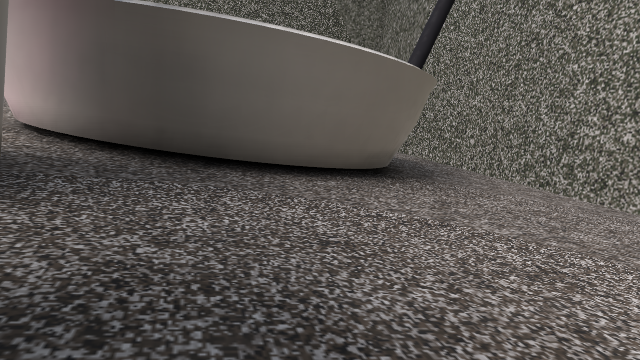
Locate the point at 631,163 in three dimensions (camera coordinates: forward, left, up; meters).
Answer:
(1.247, -0.885, 0.047)

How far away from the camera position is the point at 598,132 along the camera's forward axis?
4.453ft

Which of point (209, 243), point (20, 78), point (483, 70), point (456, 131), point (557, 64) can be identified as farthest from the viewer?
point (456, 131)

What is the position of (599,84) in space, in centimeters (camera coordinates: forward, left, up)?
(137.1, -87.3, 29.8)

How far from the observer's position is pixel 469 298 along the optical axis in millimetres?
239

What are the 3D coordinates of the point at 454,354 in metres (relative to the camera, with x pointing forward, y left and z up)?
(0.175, -0.054, -0.070)

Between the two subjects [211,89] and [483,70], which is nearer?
[211,89]

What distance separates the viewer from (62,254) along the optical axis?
0.711 ft

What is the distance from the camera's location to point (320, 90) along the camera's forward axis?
577 millimetres

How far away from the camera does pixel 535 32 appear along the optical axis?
5.430 feet

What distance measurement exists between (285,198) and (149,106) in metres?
0.234

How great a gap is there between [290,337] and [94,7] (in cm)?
48.8

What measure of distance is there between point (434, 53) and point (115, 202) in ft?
7.442

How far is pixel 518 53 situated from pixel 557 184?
570 millimetres

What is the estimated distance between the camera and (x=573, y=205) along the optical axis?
75.5 cm

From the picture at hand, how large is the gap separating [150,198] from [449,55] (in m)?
2.110

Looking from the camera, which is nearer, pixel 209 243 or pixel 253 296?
pixel 253 296

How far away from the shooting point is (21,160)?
0.435 meters

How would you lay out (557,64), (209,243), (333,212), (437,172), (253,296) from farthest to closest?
1. (557,64)
2. (437,172)
3. (333,212)
4. (209,243)
5. (253,296)

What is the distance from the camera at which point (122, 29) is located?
1.668 ft

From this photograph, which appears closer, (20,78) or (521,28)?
(20,78)

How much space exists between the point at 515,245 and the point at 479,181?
1.925 feet

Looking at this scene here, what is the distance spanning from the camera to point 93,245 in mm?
235
